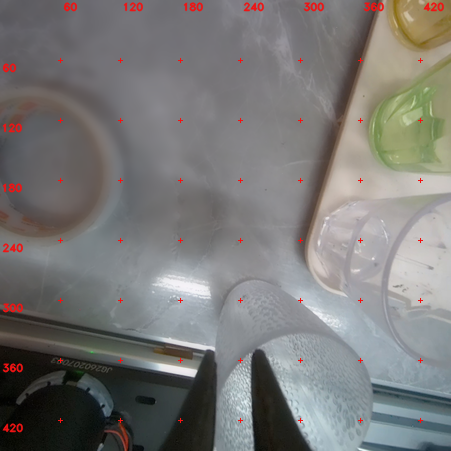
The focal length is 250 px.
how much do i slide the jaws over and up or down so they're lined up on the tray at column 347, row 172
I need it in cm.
9.4cm to the right, 2.9cm up
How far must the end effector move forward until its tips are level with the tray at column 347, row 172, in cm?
Around 13.8cm
